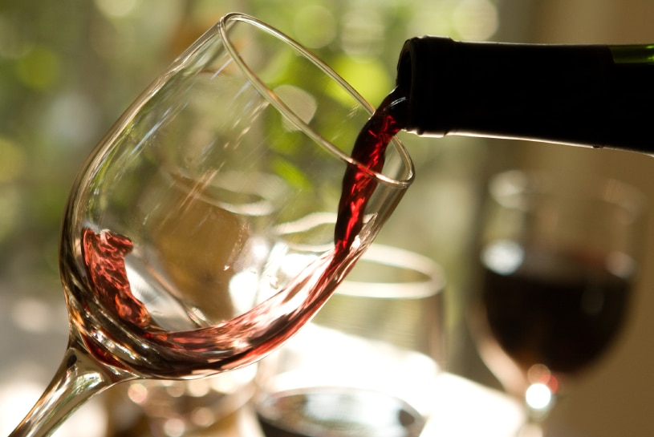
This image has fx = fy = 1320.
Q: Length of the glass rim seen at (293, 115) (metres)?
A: 0.075
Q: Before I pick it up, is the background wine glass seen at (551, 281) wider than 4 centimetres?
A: Yes
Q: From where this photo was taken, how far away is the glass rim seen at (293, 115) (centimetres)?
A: 38.2
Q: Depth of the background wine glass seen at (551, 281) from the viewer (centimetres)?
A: 67.6
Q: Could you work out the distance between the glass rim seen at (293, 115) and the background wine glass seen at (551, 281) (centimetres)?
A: 32.5
